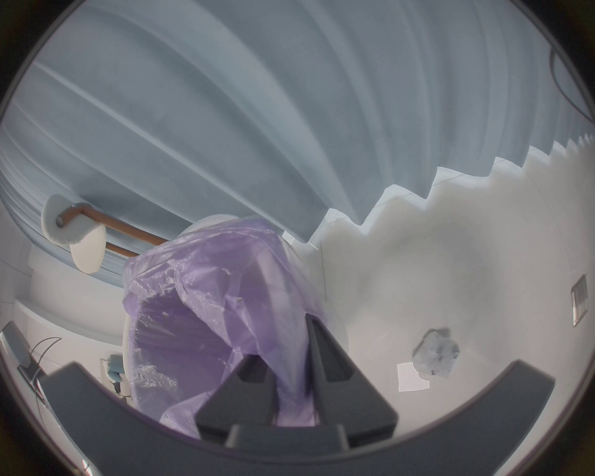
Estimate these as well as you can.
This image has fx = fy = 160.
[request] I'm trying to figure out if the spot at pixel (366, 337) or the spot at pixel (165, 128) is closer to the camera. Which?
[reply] The spot at pixel (165, 128), by the look of it.
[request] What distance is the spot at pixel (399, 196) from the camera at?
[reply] 44.7cm from the camera.
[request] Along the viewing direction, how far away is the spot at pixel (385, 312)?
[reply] Roughly 36.3cm.
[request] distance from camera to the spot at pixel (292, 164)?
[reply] The depth is 36.4cm.
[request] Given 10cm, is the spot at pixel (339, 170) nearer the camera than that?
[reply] no
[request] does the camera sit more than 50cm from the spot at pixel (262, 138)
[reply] no
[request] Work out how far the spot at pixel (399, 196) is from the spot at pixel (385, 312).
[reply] I get 35.0cm.
